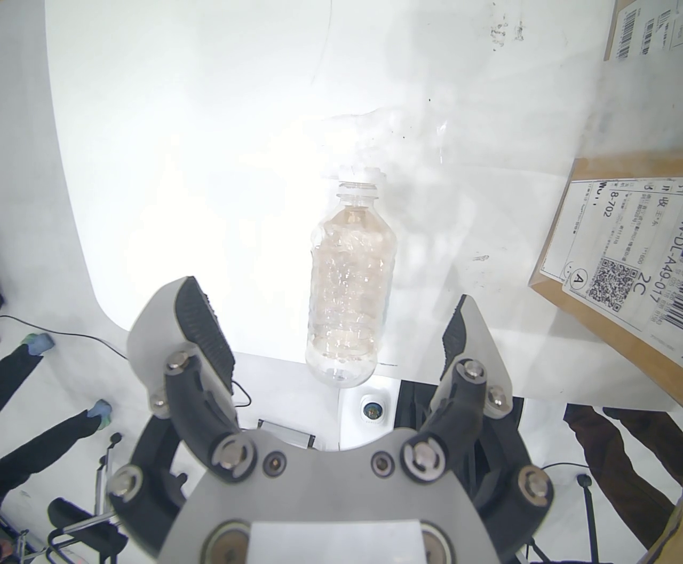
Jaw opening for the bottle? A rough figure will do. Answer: 6cm.
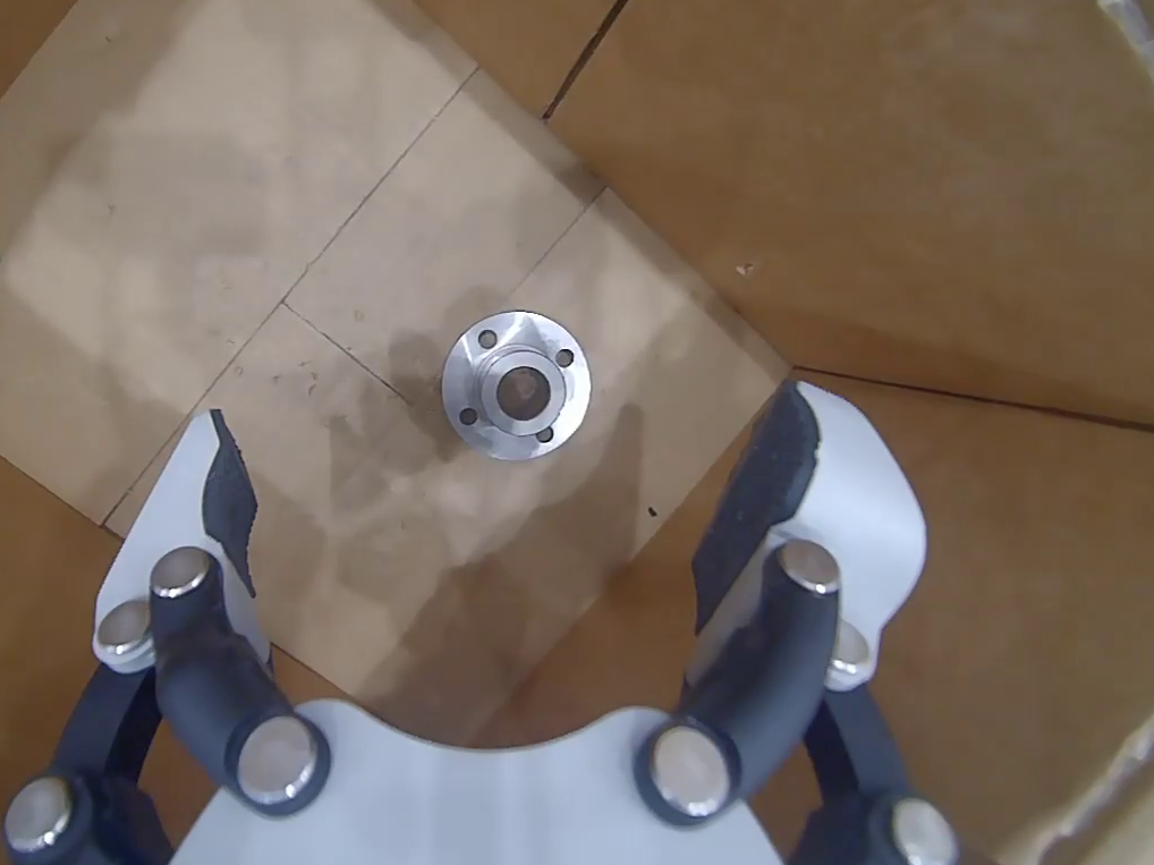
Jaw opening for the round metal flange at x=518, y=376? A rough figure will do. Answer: 6cm.
